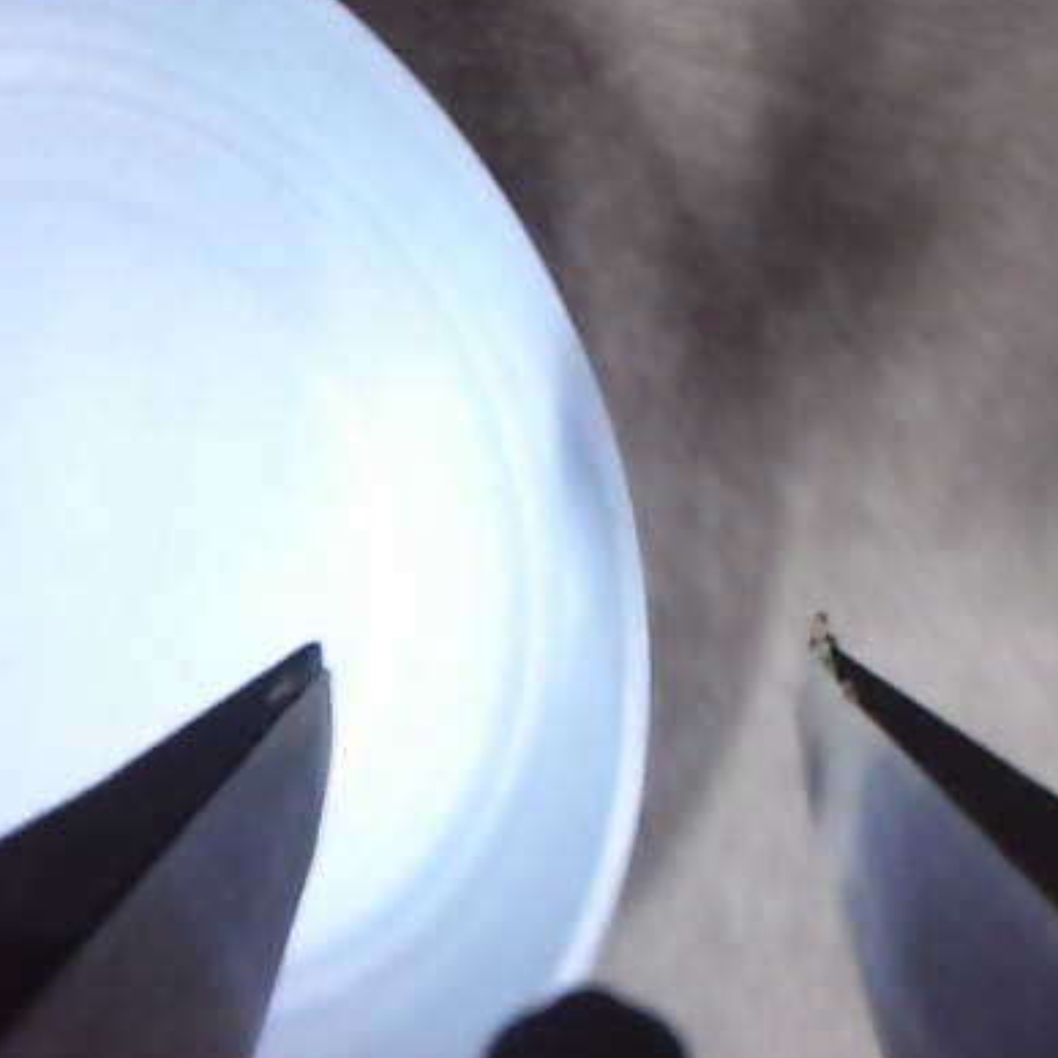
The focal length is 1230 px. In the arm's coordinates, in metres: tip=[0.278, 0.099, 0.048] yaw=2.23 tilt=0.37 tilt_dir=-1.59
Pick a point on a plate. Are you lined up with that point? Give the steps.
Plate: pixel (129, 358)
Where the gripper would land: (634, 599)
Offset right in the picture ≈ -0.080 m
Offset up in the picture ≈ 0.029 m
Picture right, in the arm's axes = (cos(yaw), sin(yaw)) = (cos(2.23), sin(2.23)) = (-0.612, 0.790)
Picture up, in the arm's axes = (-sin(yaw), cos(yaw)) = (-0.790, -0.612)
Move = offset right × picture right + offset up × picture up = -0.080 × (-0.612, 0.790) + 0.029 × (-0.790, -0.612) = (0.026, -0.081) m
Goal = tip + move = (0.278, 0.099) + (0.026, -0.081) = (0.304, 0.018) m
Length of the move = √(0.026² + (-0.081)²) = 0.085 m
Lined up (within 0.02 m)? 0.085 ≥ 0.02, so no
